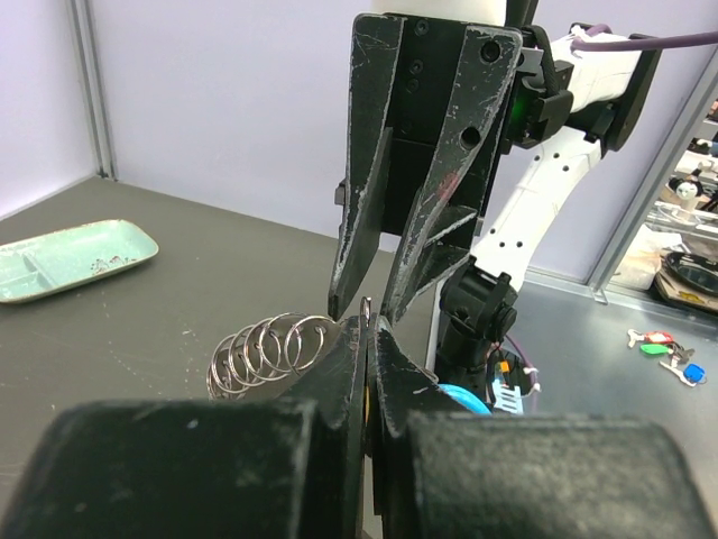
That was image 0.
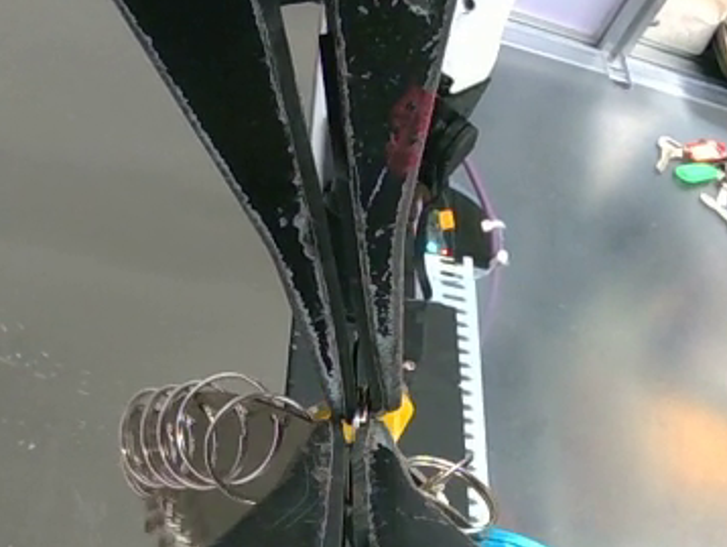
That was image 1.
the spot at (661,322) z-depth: 61.3 cm.
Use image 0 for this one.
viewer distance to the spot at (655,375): 64.8 cm.
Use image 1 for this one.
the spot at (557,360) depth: 55.6 cm.
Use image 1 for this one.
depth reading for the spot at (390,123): 10.6 cm.
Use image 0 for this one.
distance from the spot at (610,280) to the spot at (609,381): 28.5 cm.
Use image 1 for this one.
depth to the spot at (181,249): 51.8 cm.
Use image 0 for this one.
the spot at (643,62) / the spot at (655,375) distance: 45.1 cm.
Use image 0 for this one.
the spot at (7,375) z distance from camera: 47.1 cm.
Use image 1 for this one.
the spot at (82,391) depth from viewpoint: 43.8 cm.
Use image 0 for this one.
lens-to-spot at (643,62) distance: 43.4 cm.
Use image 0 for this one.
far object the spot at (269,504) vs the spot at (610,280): The spot at (610,280).
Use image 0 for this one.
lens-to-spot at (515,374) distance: 60.0 cm.
